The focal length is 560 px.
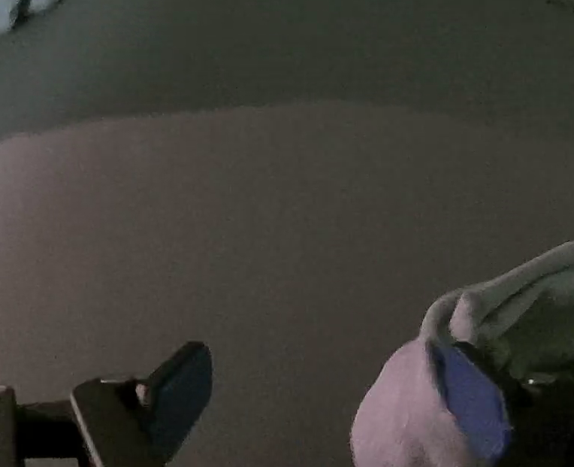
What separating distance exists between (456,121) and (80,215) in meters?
0.23

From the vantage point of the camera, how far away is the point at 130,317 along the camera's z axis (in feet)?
0.86

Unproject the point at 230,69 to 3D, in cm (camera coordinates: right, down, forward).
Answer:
(-3.6, -10.2, 34.3)

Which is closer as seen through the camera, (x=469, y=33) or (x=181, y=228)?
(x=181, y=228)

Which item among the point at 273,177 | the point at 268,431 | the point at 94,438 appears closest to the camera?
the point at 94,438

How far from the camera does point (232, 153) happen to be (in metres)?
0.31

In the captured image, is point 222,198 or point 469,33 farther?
point 469,33

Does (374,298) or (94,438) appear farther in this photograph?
(374,298)

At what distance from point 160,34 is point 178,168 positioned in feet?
0.36

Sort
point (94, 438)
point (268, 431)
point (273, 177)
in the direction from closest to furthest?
point (94, 438) → point (268, 431) → point (273, 177)

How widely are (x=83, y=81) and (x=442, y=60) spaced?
239 millimetres

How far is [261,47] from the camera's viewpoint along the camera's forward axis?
35.5cm

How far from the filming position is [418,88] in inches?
13.82

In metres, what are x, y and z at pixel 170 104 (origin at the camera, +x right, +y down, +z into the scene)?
(-0.070, -0.076, 0.325)

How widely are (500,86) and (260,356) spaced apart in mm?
246

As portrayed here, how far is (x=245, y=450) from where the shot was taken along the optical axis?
0.780ft

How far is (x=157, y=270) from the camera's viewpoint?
276 mm

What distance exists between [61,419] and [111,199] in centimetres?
21.4

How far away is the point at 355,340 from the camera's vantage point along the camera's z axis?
0.27 meters

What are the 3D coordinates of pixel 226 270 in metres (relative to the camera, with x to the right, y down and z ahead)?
(-0.030, 0.018, 0.279)

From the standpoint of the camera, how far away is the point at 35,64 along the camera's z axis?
33.3 cm

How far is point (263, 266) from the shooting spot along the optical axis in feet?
0.92

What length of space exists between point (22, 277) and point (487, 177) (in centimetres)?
26.6
